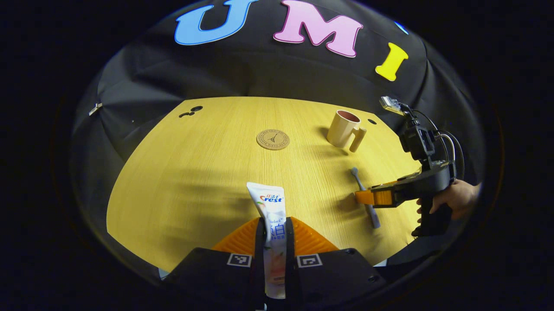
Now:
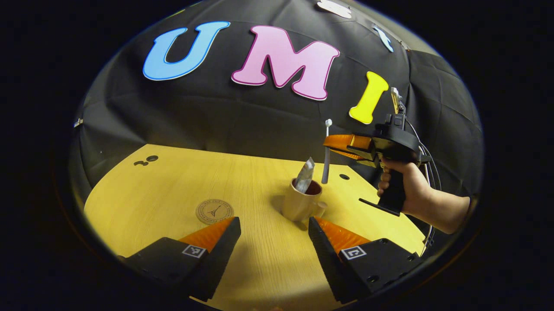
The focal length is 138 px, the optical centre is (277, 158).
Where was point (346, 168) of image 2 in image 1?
[373, 116]
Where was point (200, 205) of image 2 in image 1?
[259, 135]
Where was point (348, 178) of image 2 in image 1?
[375, 123]
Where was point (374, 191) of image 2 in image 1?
[395, 140]
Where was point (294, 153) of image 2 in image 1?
[329, 97]
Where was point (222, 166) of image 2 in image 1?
[268, 107]
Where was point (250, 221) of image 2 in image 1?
[303, 145]
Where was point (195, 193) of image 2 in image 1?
[252, 127]
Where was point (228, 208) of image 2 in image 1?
[284, 135]
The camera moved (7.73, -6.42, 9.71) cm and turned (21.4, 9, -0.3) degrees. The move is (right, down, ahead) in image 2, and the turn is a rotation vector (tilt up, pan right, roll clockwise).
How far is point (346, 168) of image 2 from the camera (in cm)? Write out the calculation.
Match in image 1: (373, 116)
Lens distortion: too large to triangulate
Depth by eye ~ 70.9 cm
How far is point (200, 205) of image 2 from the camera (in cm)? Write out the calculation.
Match in image 1: (259, 135)
Lens distortion: too large to triangulate
Depth by eye ~ 28.7 cm
